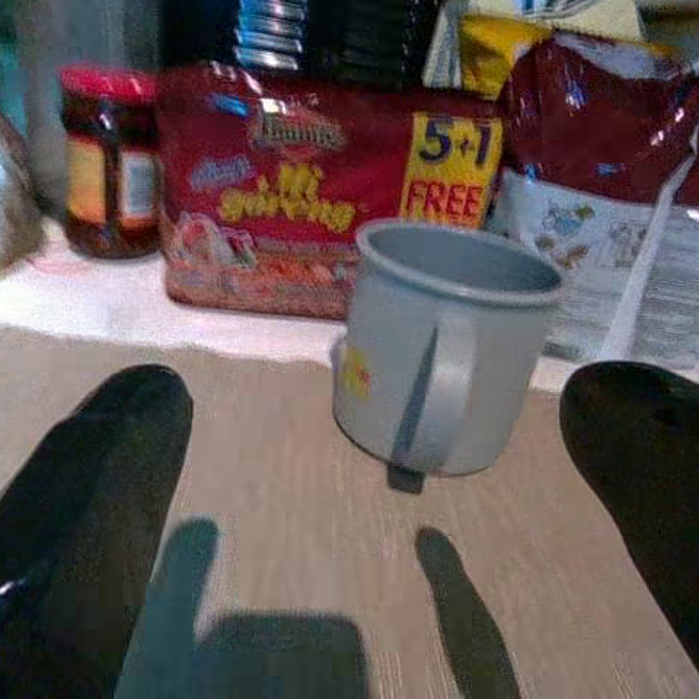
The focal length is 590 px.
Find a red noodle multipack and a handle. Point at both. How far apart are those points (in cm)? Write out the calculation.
Red noodle multipack: at (316, 184), depth ≈ 30.1 cm
Handle: at (440, 351), depth ≈ 18.7 cm
Offset across the image ≈ 9.4 cm
Depth offset = 30.1 − 18.7 = 11.4 cm
Straight-line distance = √(offset across the image² + depth offset²) = √(9.4² + 11.4²) = 14.8 cm
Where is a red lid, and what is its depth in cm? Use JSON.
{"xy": [111, 83], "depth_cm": 32.8}
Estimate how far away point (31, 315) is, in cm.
29.5
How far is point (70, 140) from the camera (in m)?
0.340
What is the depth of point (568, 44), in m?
0.314
